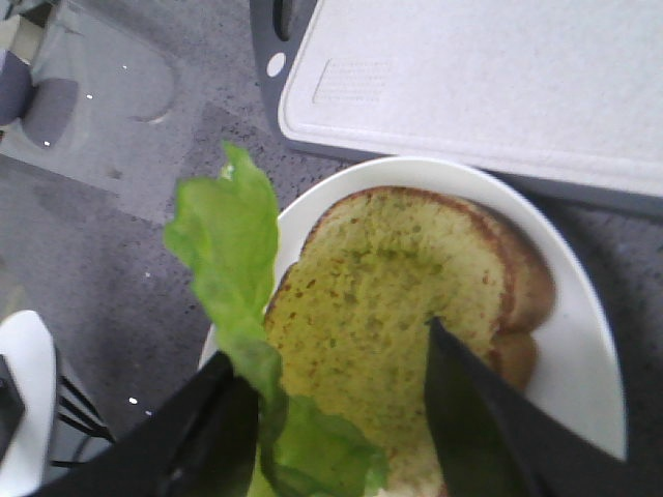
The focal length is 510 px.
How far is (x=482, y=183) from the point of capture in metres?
0.164

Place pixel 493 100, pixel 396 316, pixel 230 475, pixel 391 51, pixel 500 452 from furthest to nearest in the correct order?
pixel 391 51, pixel 493 100, pixel 396 316, pixel 230 475, pixel 500 452

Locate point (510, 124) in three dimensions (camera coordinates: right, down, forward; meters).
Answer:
(0.065, -0.040, 0.183)

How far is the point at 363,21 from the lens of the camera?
0.865 ft

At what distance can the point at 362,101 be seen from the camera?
246 millimetres

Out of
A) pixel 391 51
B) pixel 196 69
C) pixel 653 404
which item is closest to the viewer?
pixel 653 404

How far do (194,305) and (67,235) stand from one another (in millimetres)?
270

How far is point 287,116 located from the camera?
28.8 cm

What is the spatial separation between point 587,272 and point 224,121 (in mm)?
262

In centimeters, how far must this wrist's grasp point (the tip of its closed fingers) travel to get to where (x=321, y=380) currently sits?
6.4

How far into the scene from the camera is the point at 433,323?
125 millimetres

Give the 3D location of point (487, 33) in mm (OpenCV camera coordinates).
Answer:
(63, -80, 203)

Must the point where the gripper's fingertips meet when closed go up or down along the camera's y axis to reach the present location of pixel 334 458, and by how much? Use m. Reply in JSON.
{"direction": "down", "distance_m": 0.019}

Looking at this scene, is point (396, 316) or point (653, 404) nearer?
point (653, 404)

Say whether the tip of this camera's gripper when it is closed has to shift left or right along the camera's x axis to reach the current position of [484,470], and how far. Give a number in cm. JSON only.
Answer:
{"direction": "right", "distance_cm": 2.1}

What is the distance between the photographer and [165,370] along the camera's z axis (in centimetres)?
30.6

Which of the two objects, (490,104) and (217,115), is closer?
(490,104)

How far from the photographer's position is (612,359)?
0.413ft

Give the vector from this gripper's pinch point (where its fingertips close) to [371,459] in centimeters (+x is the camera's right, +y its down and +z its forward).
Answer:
(0.8, 2.3, 0.9)

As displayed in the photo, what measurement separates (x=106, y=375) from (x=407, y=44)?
29.1cm

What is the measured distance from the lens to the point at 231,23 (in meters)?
0.390

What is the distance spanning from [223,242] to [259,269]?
1.0 centimetres

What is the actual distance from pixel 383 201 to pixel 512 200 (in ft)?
0.149

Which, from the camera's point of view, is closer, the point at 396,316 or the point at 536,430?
the point at 536,430

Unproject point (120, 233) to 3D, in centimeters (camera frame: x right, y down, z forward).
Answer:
(-16.8, -0.3, 41.6)

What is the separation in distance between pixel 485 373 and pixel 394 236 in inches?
3.40

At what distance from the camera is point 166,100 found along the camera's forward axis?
17.15 inches
